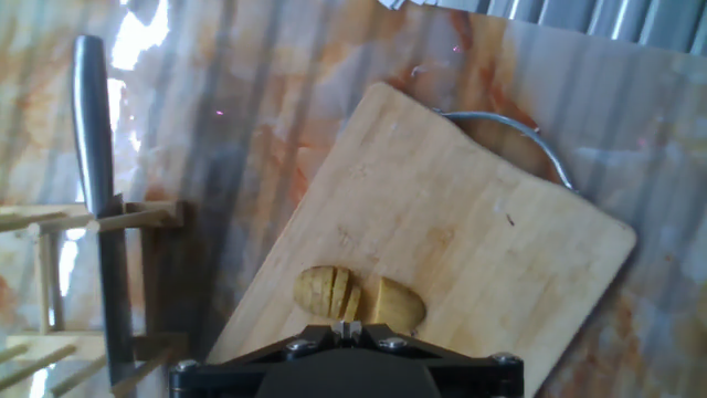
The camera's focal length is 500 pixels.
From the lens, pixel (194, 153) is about 16.1 inches away.
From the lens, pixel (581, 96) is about 15.3 inches away.
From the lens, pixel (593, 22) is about 15.1 inches away.
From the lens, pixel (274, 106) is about 15.9 inches away.
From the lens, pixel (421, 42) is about 15.4 inches away.
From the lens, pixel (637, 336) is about 15.7 inches away.
